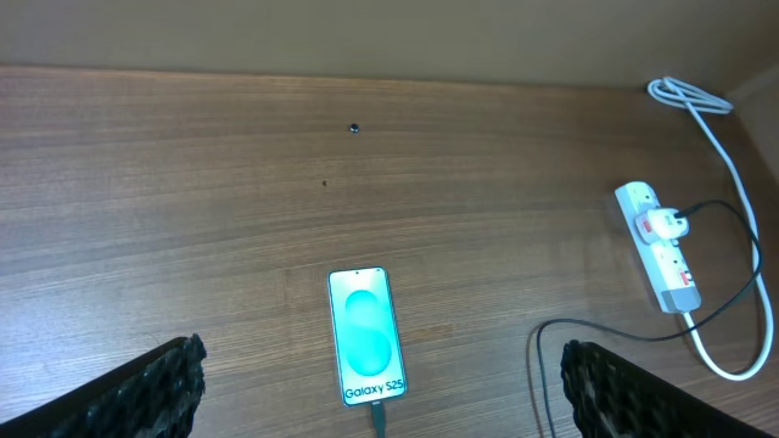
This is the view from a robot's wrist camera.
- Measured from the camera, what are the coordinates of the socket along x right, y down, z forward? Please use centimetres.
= (41.1, 9.0, 56.9)
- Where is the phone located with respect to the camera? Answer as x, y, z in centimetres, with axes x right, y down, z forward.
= (-2.0, 16.4, 42.5)
